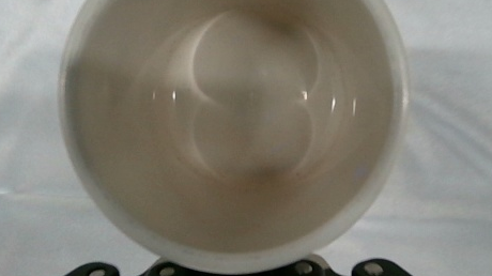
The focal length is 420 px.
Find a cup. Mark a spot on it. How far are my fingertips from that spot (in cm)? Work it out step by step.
Where the fingertips would meet: at (246, 234), depth ≈ 16.4 cm
Cup: at (233, 85), depth ≈ 17.8 cm
Ahead = object depth - fingertip depth = 17.8 - 16.4 = 1.4 cm
Right of the fingertips ≈ -0.6 cm
Down from the fingertips ≈ -5.9 cm
Straight-line distance = √(ahead² + right² + down²) = √(1.4² + (-0.6)² + (-5.9)²) = 6.1 cm
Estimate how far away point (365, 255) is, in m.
0.185
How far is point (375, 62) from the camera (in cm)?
16.9
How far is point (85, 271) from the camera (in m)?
0.112
